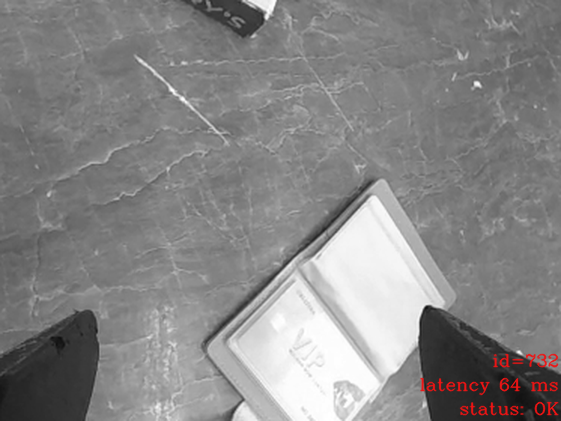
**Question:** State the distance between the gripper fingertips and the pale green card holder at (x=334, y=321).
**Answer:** about 212 mm

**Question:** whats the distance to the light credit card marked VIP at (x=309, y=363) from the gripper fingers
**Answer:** about 204 mm

